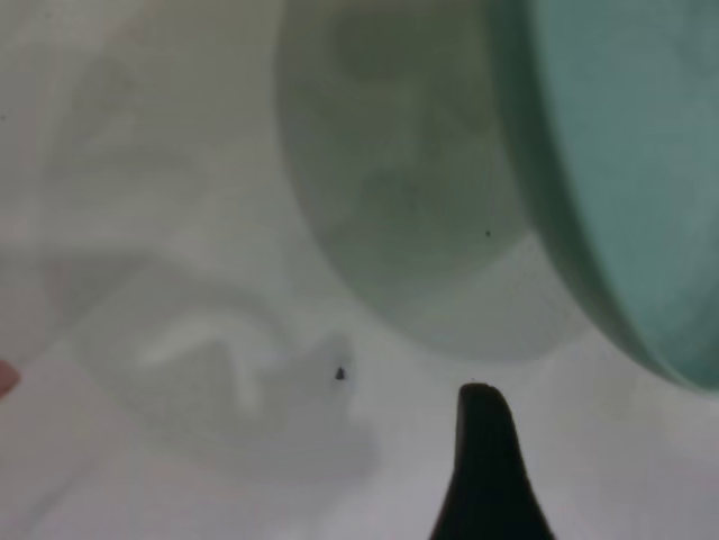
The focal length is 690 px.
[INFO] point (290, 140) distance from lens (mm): 254
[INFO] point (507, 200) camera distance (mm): 299
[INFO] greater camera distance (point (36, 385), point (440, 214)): point (440, 214)
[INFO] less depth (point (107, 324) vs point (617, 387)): point (107, 324)
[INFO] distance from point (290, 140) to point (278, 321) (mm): 67
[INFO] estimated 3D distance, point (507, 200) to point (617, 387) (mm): 104
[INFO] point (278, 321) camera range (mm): 249
